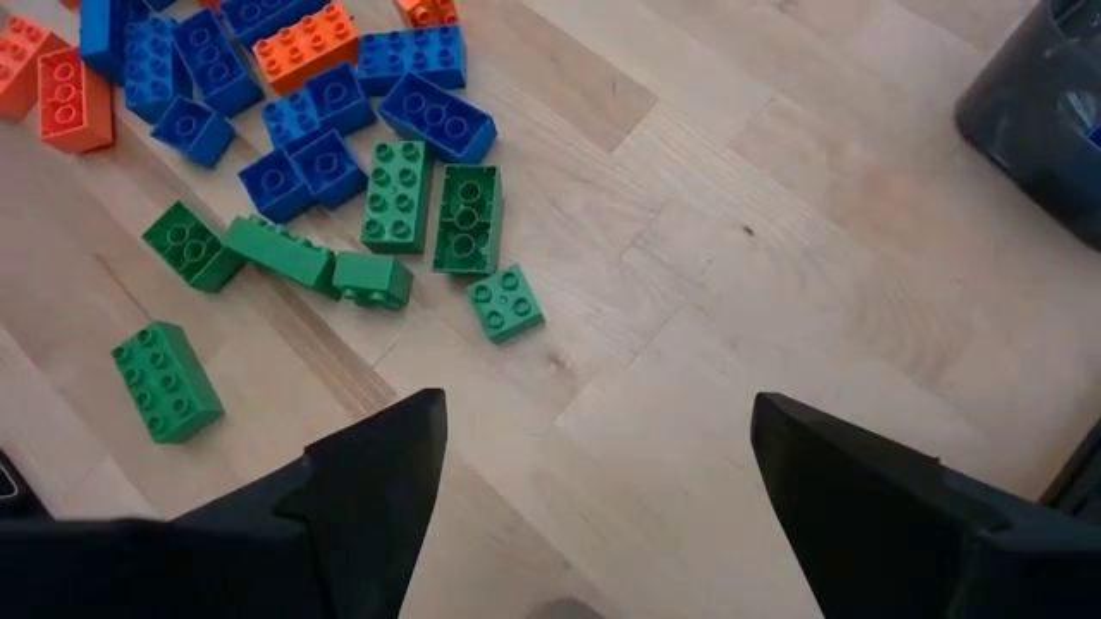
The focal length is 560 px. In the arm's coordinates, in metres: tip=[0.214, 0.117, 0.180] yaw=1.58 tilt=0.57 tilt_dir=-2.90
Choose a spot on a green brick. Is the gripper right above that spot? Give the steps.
Green brick: at (396, 217)
Going straight down, the gripper lands at: (625, 416)
Offset right in the picture ≈ -0.127 m
Offset up in the picture ≈ 0.111 m
Picture right, in the arm's axes = (cos(yaw), sin(yaw)) = (cos(1.58), sin(1.58)) = (-0.009, 1.000)
Picture up, in the arm's axes = (-sin(yaw), cos(yaw)) = (-1.000, -0.009)
Move = offset right · picture right + offset up · picture up = -0.127 · (-0.009, 1.000) + 0.111 · (-1.000, -0.009) = (-0.110, -0.128) m
New position = tip + move = (0.214, 0.117) + (-0.110, -0.128) = (0.104, -0.011) m
Distance to move = √((-0.110)² + (-0.128)²) = 0.169 m
Lined up (within 0.02 m)? 0.169 ≥ 0.02, so no
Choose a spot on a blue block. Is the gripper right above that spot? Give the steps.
Blue block: at (227, 86)
Going straight down, the gripper lands at: (625, 416)
Offset right in the picture ≈ -0.242 m
Offset up in the picture ≈ 0.200 m
Picture right, in the arm's axes = (cos(yaw), sin(yaw)) = (cos(1.58), sin(1.58)) = (-0.009, 1.000)
Picture up, in the arm's axes = (-sin(yaw), cos(yaw)) = (-1.000, -0.009)
Move = offset right · picture right + offset up · picture up = -0.242 · (-0.009, 1.000) + 0.200 · (-1.000, -0.009) = (-0.198, -0.244) m
New position = tip + move = (0.214, 0.117) + (-0.198, -0.244) = (0.016, -0.127) m
Distance to move = √((-0.198)² + (-0.244)²) = 0.314 m
Lined up (within 0.02 m)? 0.314 ≥ 0.02, so no
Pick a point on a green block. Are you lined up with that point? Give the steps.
Green block: at (169, 387)
Going straight down, the gripper lands at: (625, 416)
Offset right in the picture ≈ -0.246 m
Offset up in the picture ≈ 0.013 m
Picture right, in the arm's axes = (cos(yaw), sin(yaw)) = (cos(1.58), sin(1.58)) = (-0.009, 1.000)
Picture up, in the arm's axes = (-sin(yaw), cos(yaw)) = (-1.000, -0.009)
Move = offset right · picture right + offset up · picture up = -0.246 · (-0.009, 1.000) + 0.013 · (-1.000, -0.009) = (-0.011, -0.246) m
New position = tip + move = (0.214, 0.117) + (-0.011, -0.246) = (0.203, -0.129) m
Distance to move = √((-0.011)² + (-0.246)²) = 0.246 m
Lined up (within 0.02 m)? 0.246 ≥ 0.02, so no
